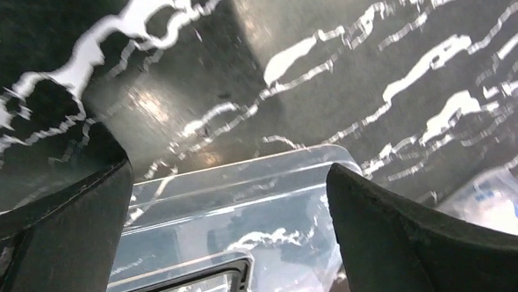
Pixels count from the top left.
[request] If the jaws kept going straight ahead, would they pass within 3.9 cm of the lid at pixel (255, 214)?
[reply] no
[request] How far should the end effector advance along its axis to be level with the lid at pixel (255, 214)? Answer in a sentence.
[reply] The lid at pixel (255, 214) is 0.8 cm ahead.
